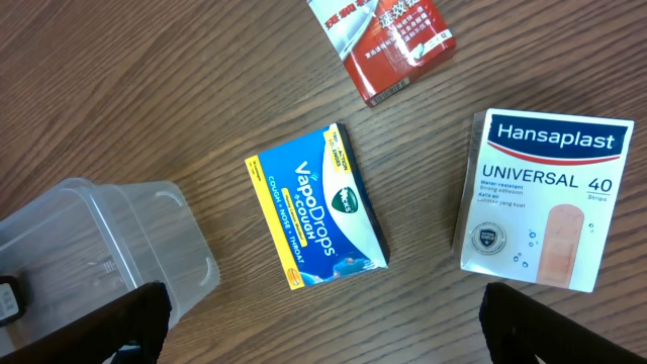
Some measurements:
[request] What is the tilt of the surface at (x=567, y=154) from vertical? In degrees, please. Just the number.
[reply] 87
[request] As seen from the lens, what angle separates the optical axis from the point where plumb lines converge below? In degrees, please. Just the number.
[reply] 16
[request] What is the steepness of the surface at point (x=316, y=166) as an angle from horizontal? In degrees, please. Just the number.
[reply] 2
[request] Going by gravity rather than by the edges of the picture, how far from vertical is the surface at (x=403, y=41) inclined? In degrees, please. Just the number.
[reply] 85
